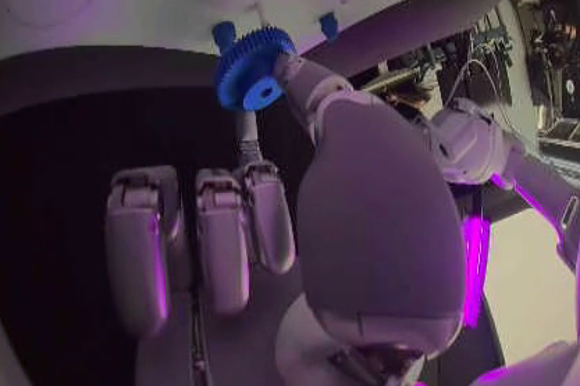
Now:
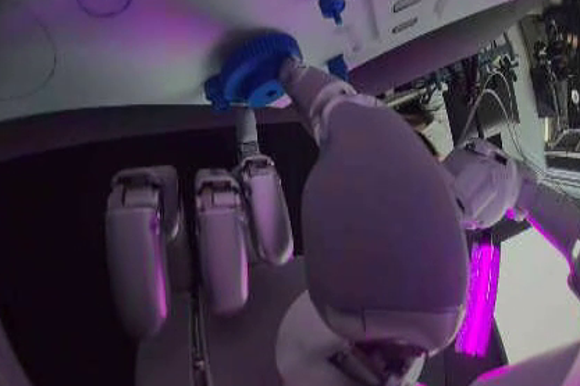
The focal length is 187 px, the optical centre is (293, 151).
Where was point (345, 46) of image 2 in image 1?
[335, 2]
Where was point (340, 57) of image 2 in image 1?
[331, 14]
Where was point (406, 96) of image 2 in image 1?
[401, 74]
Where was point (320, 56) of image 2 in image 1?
[313, 11]
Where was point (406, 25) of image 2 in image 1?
out of view
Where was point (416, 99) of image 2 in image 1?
[411, 78]
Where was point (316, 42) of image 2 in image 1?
out of view
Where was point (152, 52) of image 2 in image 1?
out of view
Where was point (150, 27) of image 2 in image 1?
out of view
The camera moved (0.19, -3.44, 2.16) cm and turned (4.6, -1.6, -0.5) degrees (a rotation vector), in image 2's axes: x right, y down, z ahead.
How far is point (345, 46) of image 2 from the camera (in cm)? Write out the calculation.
In image 1: (335, 2)
Lens distortion: too large to triangulate
Estimated depth ~ 16.3 cm
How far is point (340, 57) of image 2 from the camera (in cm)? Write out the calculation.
In image 1: (331, 14)
Lens distortion: too large to triangulate
Estimated depth ~ 17.7 cm
